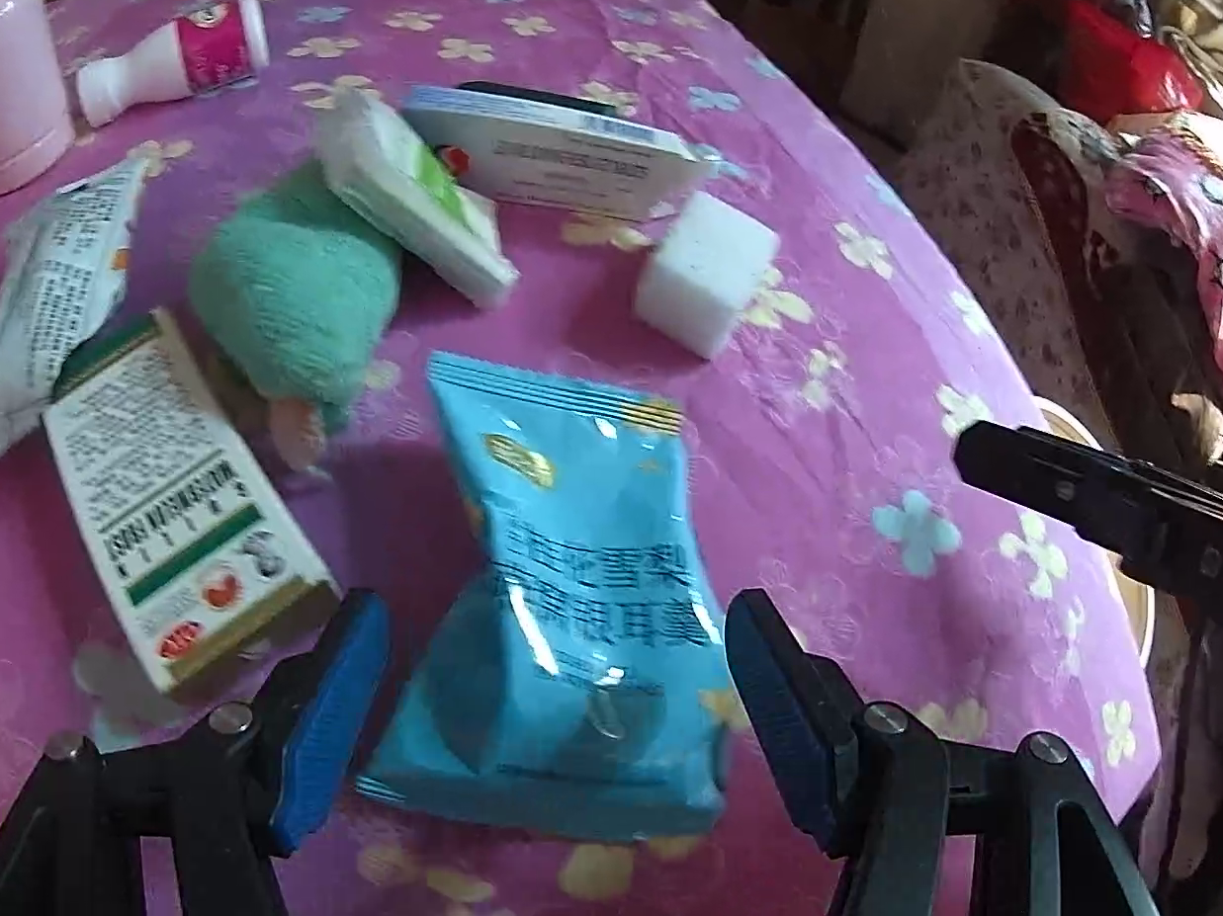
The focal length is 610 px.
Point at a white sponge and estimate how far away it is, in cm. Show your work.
Location: (708, 274)
Opposite edges: (657, 244), (751, 302)
Size in pixels = √((751 - 657)² + (302 - 244)²) = 110 px
Actual size ≈ 3.8 cm
Distance from the camera = focal length × actual size / size in pixels = 610 × 3.8 / 110 = 21.1 cm
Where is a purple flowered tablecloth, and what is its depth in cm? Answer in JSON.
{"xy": [851, 377], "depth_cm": 22.8}
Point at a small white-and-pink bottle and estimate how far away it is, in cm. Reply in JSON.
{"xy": [179, 61], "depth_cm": 22.6}
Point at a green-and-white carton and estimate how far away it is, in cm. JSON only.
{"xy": [179, 506], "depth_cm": 12.6}
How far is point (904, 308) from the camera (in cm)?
26.4
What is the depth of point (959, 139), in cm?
70.0
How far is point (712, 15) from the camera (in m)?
0.45
